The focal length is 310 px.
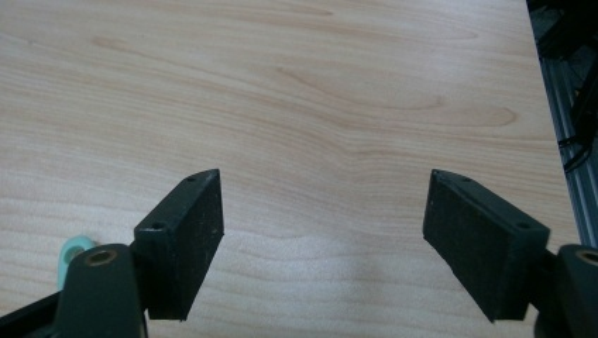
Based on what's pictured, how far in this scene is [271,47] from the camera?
0.190 m

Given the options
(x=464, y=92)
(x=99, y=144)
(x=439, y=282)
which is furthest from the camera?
(x=464, y=92)

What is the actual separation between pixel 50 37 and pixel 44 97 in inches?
1.91

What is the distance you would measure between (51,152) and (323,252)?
0.471 feet

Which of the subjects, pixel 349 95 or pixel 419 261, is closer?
pixel 419 261

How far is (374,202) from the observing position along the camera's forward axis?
14.7 cm

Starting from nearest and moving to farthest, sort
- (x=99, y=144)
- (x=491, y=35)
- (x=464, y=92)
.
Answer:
1. (x=99, y=144)
2. (x=464, y=92)
3. (x=491, y=35)

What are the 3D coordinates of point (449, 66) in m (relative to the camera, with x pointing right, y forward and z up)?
(0.093, 0.188, 0.063)

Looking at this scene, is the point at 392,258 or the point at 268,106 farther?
the point at 268,106

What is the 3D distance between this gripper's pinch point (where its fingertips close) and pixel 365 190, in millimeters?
45

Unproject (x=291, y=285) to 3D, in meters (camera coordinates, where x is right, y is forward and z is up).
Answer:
(-0.003, 0.130, -0.049)

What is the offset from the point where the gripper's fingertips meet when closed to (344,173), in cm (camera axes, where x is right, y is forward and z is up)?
(1.4, 4.1, 0.4)

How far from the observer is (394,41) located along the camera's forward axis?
19.7cm

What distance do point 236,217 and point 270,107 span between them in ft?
0.211

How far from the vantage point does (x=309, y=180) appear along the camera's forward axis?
15.1cm

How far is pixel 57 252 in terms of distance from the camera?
13.2 centimetres

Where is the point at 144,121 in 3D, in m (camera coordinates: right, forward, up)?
(-0.082, 0.163, 0.025)

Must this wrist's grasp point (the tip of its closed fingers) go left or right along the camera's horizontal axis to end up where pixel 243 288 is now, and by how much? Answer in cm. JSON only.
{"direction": "left", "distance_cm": 3.2}

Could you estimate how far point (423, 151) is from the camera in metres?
0.161

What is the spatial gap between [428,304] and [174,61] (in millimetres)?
185

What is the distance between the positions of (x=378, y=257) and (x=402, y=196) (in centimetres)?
3.3

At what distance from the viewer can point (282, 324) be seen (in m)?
0.123

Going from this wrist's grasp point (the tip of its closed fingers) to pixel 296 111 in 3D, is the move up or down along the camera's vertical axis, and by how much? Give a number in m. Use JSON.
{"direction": "up", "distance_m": 0.038}

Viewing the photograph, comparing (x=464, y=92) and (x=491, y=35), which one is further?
(x=491, y=35)

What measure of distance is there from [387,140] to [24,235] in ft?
0.578

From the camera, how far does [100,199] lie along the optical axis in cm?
14.3

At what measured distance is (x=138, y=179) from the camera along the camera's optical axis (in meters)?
0.148
